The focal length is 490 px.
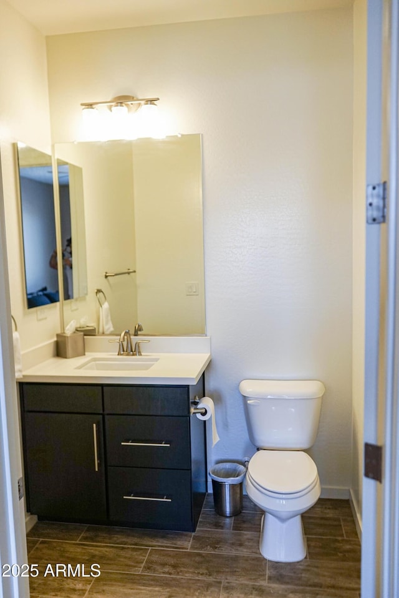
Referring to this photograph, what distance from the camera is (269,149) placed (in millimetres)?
2766

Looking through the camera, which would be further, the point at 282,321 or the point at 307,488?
the point at 282,321

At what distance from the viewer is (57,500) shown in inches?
103

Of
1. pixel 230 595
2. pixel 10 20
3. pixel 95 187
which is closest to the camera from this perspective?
pixel 230 595

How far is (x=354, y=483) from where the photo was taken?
273cm

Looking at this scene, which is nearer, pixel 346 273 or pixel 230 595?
pixel 230 595

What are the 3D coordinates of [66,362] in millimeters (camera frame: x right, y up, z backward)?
(-759, -364, -2818)

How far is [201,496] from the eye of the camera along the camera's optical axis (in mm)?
2816

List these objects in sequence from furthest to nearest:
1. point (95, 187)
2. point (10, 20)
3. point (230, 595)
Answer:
point (95, 187) > point (10, 20) > point (230, 595)

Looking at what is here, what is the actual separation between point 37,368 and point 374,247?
2150 mm

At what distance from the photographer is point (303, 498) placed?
86.6 inches

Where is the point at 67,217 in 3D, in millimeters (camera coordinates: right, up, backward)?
(-805, 496, -3018)

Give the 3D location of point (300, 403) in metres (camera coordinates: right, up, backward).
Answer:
(0.53, -0.55, -2.61)

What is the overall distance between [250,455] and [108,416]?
3.09 feet

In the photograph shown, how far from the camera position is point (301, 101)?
2709 mm

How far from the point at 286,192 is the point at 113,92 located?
116 cm

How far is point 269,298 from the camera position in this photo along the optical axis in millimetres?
2840

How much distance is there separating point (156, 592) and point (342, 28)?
9.53ft

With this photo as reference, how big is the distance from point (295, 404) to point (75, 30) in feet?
7.99

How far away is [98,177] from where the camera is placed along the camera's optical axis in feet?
9.78

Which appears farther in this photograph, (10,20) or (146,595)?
(10,20)

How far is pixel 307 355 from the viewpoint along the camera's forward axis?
283 centimetres

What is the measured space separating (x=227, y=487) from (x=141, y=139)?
6.64ft
